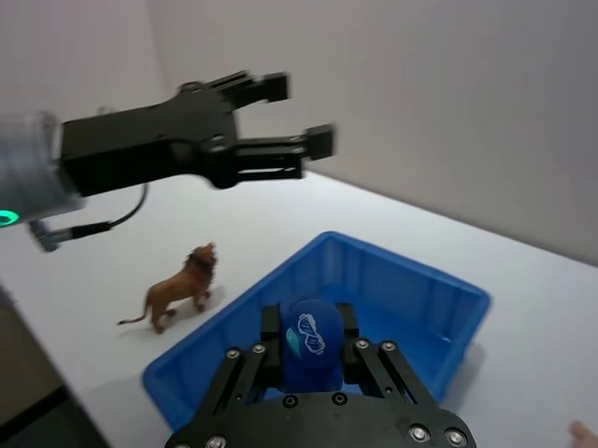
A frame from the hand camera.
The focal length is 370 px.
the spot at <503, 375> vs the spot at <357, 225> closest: the spot at <503, 375>
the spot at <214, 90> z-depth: 9.6 inches
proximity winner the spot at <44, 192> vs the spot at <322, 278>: the spot at <44, 192>
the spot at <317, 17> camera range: 22.9 inches
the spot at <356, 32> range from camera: 21.7 inches
